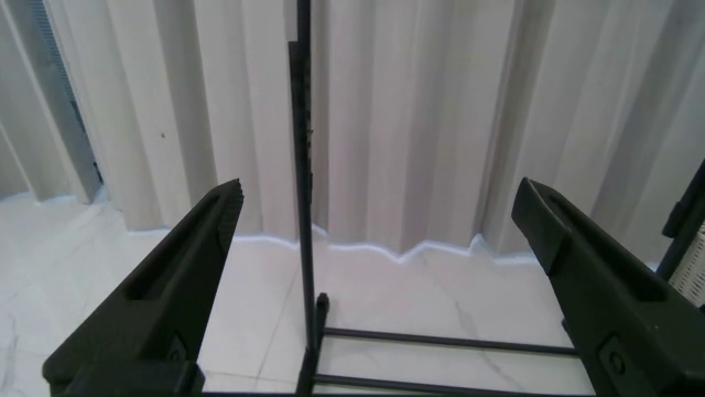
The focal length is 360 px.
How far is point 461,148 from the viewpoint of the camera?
1.16 metres

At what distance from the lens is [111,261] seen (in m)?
1.18

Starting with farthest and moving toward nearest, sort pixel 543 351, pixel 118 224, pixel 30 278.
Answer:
1. pixel 118 224
2. pixel 30 278
3. pixel 543 351

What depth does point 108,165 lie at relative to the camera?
1252mm

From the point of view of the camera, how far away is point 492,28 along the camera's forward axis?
981 mm

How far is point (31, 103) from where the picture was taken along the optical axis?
131.9 cm

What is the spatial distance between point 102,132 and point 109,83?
0.593ft

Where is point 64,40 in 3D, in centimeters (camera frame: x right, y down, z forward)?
(-92.9, -52.2, 113.9)

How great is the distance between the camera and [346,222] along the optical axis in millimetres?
1303

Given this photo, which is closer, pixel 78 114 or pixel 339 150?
pixel 339 150

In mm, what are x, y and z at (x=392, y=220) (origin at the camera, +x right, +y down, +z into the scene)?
(146, 66, 1244)

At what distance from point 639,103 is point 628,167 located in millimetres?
216

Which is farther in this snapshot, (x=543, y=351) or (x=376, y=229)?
(x=376, y=229)

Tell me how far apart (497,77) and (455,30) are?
18.2 centimetres

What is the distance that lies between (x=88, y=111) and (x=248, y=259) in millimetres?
766

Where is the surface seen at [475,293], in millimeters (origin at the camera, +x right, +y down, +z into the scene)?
(397, 296, 1134)

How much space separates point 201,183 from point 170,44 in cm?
46.6

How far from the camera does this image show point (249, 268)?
119.2 cm

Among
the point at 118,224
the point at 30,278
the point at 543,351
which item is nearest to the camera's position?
the point at 543,351

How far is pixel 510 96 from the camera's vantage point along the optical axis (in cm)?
107.8

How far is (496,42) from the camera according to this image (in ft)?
3.26

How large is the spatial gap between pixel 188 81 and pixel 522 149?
1.07m

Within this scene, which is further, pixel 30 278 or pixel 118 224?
pixel 118 224
